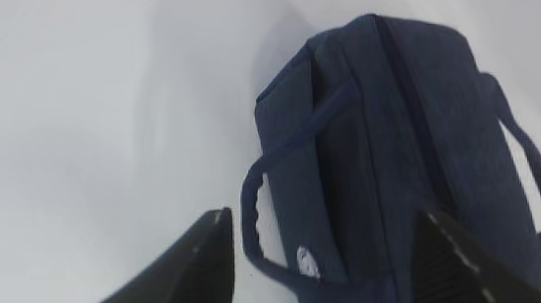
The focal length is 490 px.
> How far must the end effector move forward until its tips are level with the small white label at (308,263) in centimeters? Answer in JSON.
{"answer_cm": 19}
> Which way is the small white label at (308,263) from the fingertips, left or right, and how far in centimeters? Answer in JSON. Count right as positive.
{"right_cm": -1}
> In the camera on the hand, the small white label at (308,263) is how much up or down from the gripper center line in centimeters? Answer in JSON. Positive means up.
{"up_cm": -15}
